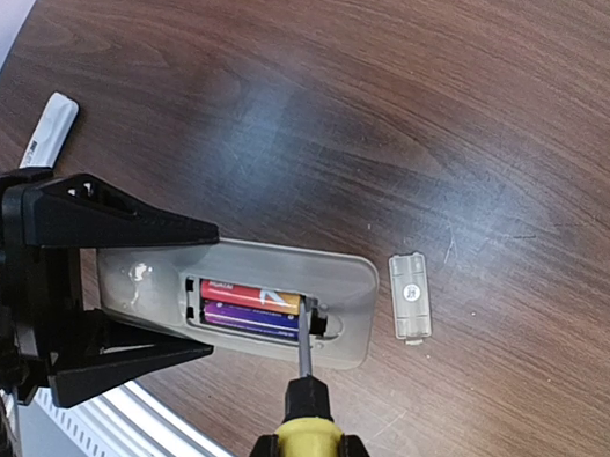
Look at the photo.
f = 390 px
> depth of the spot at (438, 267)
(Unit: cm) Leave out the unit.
25.3
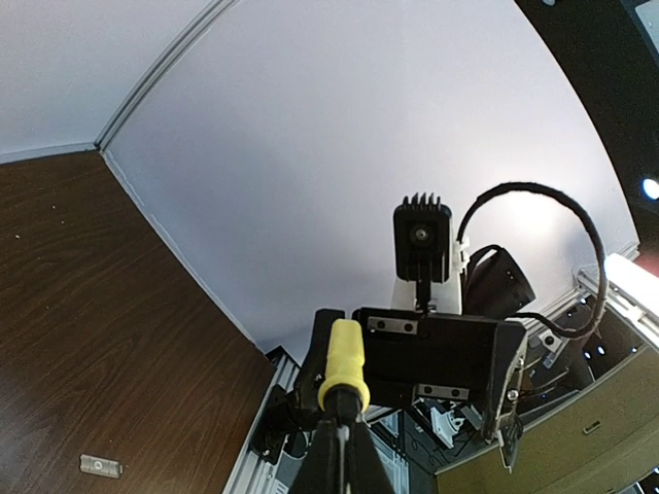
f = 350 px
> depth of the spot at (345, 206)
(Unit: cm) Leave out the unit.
72.8
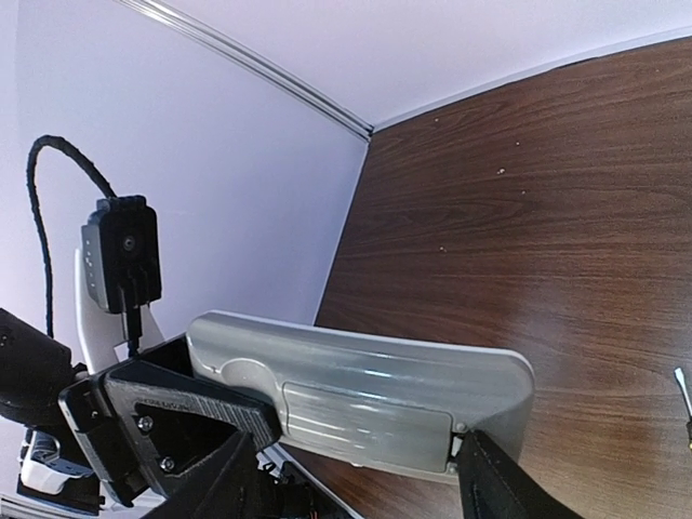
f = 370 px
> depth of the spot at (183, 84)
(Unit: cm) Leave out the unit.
61.5
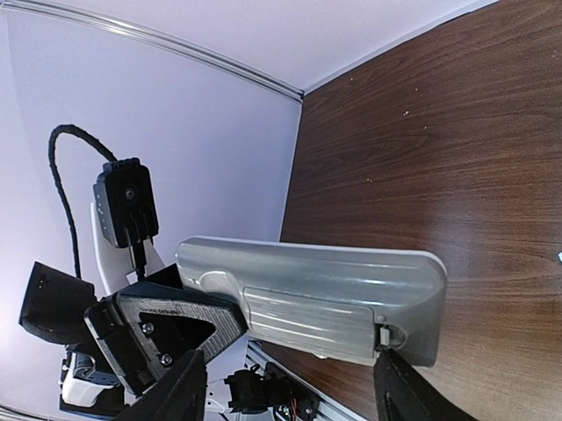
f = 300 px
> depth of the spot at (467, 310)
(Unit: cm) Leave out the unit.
31.7
